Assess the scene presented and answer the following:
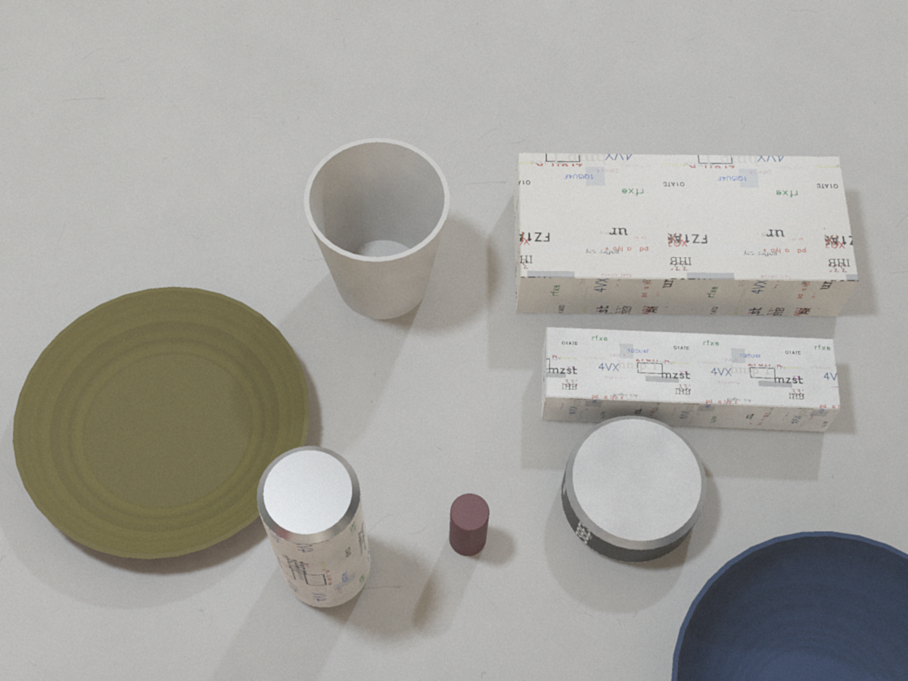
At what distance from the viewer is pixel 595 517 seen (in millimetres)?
756

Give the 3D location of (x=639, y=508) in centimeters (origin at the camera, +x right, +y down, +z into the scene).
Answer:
(11.0, 9.9, 75.9)

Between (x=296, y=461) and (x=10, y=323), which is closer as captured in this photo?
(x=296, y=461)

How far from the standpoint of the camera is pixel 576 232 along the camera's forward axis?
0.825 meters

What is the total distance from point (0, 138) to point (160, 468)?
0.937 ft

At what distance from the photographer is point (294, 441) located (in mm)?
788

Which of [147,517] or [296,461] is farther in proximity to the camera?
[147,517]

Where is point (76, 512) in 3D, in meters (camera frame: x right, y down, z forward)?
(-0.227, 0.103, 0.771)

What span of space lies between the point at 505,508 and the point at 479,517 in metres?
0.058

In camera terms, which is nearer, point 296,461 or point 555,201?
point 296,461

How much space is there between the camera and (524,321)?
0.852 metres

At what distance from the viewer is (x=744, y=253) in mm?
820

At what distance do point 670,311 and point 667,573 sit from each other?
17.7 cm

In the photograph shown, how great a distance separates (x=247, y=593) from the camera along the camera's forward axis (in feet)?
2.520

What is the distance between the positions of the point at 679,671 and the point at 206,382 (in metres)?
0.343

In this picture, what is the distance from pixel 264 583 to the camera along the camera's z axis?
77.1 cm

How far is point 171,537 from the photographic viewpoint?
0.765 metres

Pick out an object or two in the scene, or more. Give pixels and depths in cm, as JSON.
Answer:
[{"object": "cylinder", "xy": [468, 524], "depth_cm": 73.6}, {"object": "box", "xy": [682, 234], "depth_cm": 82.5}]
